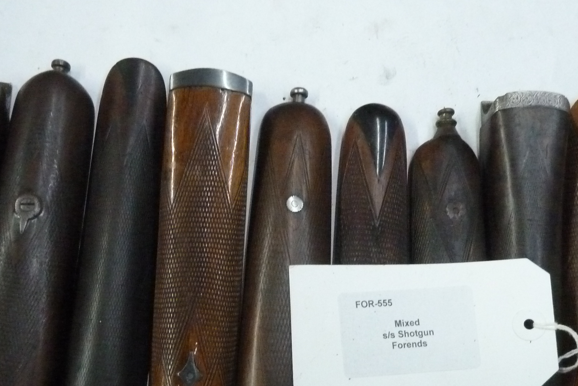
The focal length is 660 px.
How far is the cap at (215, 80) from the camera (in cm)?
30.5
